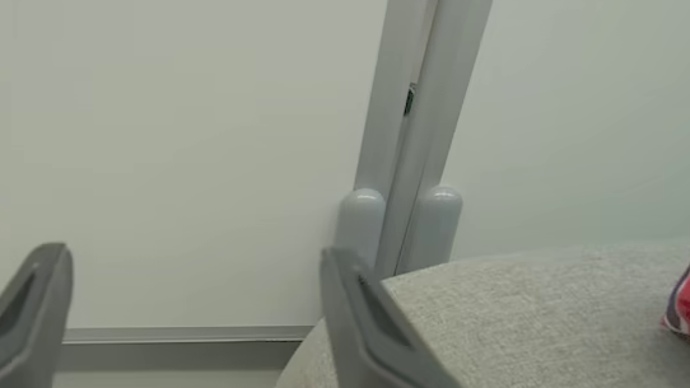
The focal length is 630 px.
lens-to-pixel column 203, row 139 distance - 0.519 metres
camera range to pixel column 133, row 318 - 0.573 metres
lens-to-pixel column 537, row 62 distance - 0.575 metres
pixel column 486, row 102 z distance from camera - 0.577 metres
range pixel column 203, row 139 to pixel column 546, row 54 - 0.283 metres
